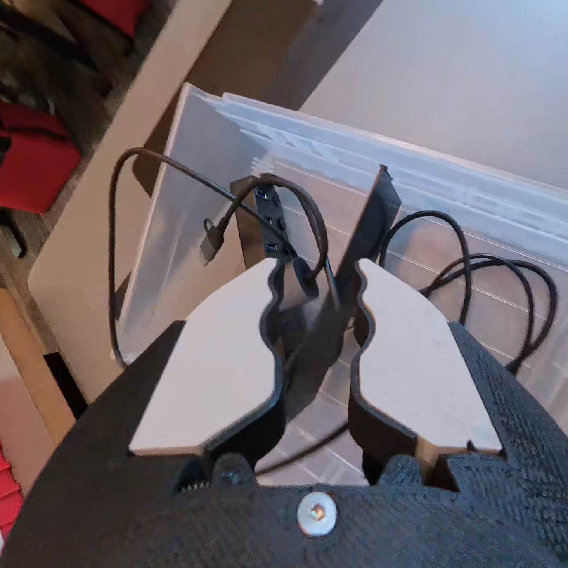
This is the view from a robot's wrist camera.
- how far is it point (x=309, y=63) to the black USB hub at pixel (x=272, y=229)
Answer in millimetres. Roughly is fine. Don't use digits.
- one hundred sixty-three millimetres
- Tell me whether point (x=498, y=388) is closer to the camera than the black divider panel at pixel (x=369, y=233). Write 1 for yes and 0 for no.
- 1
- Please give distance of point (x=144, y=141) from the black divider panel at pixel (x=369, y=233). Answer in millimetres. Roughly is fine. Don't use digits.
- three hundred eleven millimetres
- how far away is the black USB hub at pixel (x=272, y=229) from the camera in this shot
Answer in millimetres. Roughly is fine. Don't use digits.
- two hundred forty-nine millimetres
